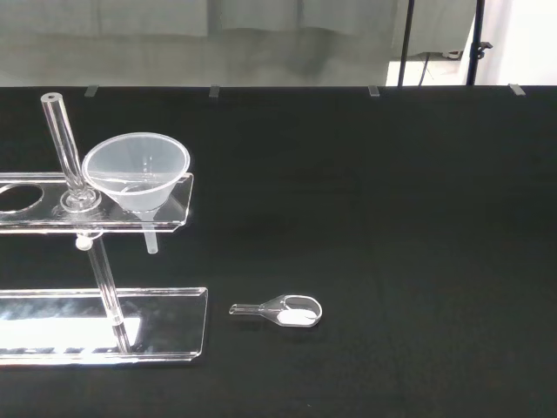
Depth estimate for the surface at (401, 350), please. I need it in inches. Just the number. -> 23.1
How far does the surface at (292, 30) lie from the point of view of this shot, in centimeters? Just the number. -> 125.9
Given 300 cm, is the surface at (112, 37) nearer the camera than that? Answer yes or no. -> yes
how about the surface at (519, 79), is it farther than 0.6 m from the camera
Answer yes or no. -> yes
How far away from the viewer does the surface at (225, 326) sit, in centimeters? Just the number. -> 60.7
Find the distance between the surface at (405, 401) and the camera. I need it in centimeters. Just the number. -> 54.1
